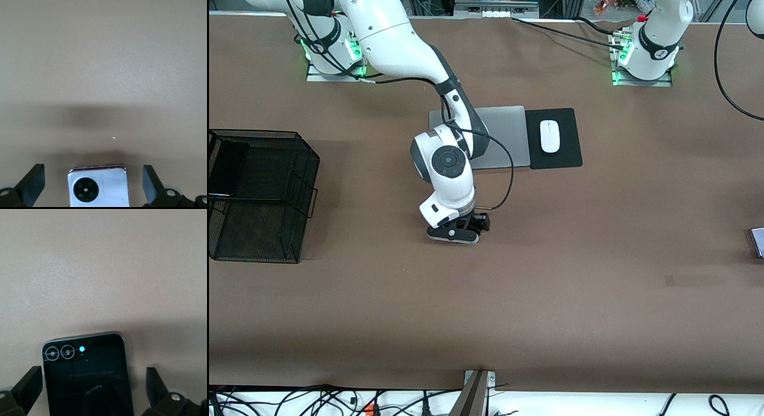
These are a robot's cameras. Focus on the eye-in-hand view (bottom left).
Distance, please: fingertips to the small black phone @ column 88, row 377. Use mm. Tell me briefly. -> Close to 9mm.
